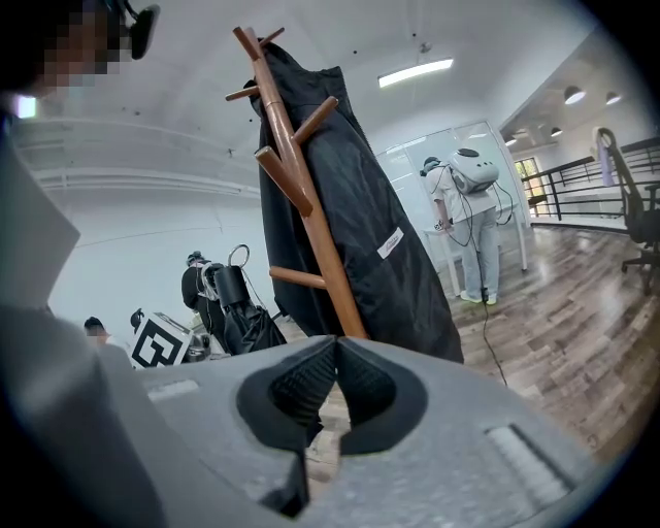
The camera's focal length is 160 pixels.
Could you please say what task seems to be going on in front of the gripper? The gripper seems to be being used to hang a black garment on a coat stand or take it off.
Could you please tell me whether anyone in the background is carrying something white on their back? Yes, a person on the right has a rounded white pack on their back.
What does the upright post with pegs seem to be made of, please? Brown wood
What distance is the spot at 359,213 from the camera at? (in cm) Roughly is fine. 20
